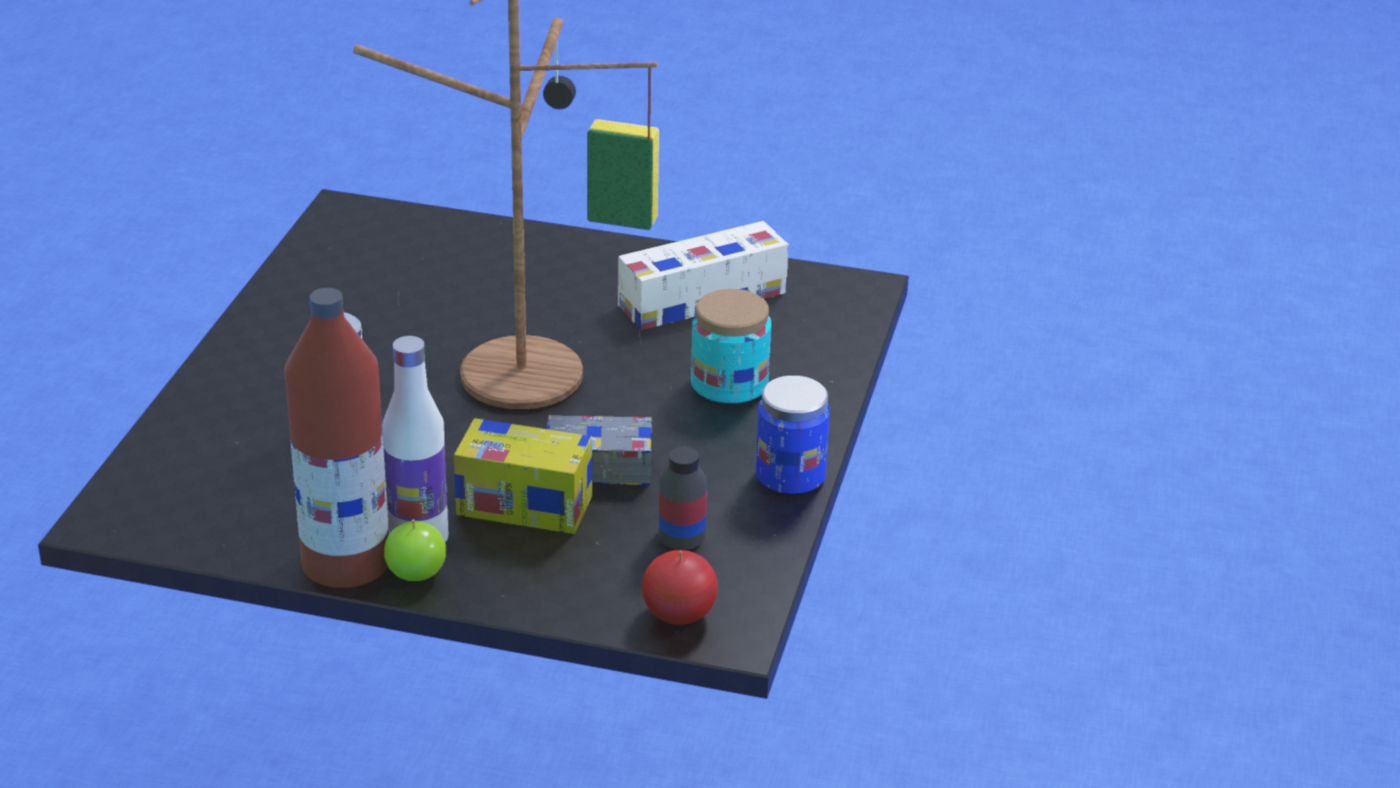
What distance separates the bottle near (x=414, y=444) from the camera (m)? Leave out the unit. 2.32
What distance separates the box near (x=523, y=475) from the camera (m)? Leave out the unit. 2.40
What distance separates point (x=541, y=17) from the camera (m)? Leave out the unit. 5.34
What distance separates the jar near (x=730, y=346) from the camera (m)? Leave out the unit. 2.58
What distance separates point (x=536, y=56) from the camera (m)? Leave out the unit. 5.18
What distance separates point (x=521, y=376) from the camera (m)? Leave out the unit. 2.64
Compare the depth of point (x=313, y=322) and point (x=830, y=118). Which is farther? point (x=830, y=118)
So how far away from us is point (x=777, y=240) in this picture (m)? Leave out the unit. 2.80
